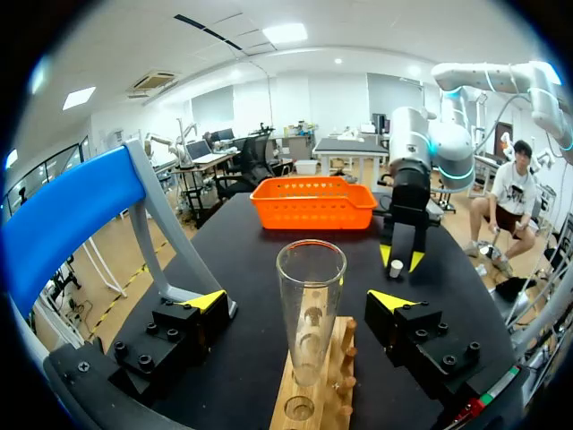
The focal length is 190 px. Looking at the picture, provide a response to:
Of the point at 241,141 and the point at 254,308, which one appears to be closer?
the point at 254,308

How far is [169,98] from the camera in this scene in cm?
347.9

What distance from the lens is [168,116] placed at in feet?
13.296

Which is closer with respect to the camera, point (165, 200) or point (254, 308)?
point (165, 200)

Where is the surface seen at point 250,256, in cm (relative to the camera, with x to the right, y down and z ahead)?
(-9.4, 6.7, 38.3)

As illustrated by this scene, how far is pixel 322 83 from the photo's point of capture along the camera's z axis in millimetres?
3899

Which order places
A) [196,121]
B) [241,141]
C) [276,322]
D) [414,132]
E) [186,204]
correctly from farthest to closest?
[196,121], [241,141], [186,204], [414,132], [276,322]

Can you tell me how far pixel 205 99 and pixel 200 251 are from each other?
20.221ft

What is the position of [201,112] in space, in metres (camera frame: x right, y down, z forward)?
(-2.924, -3.494, 4.663)

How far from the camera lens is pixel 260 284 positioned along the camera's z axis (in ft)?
1.038

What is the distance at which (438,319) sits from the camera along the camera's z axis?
0.066 meters

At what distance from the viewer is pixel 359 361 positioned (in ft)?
0.598

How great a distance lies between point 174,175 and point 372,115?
5313 mm

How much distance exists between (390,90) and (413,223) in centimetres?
550.7

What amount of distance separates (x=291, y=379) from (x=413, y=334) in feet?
0.475

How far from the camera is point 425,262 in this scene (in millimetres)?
315

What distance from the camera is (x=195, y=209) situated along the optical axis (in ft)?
7.511

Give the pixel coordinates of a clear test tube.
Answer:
(309, 313)
